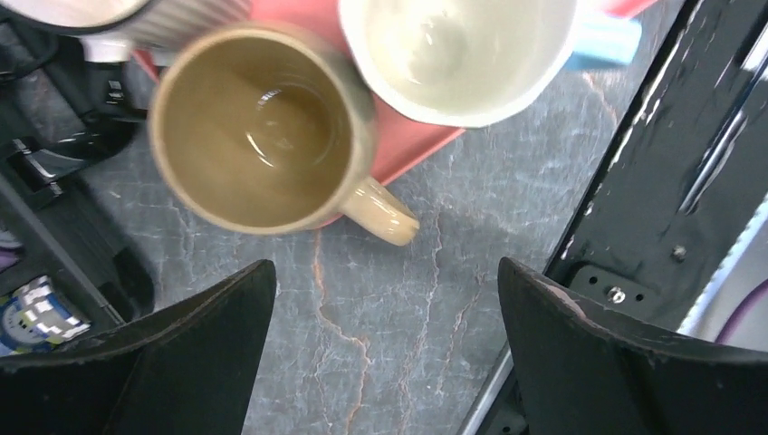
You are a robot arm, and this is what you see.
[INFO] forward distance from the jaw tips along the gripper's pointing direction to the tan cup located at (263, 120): 11.5 centimeters
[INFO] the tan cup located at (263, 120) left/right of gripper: left
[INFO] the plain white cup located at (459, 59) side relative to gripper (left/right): right
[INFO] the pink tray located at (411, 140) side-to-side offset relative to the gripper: right: 1.7 centimeters
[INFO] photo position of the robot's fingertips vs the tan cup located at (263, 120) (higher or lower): lower
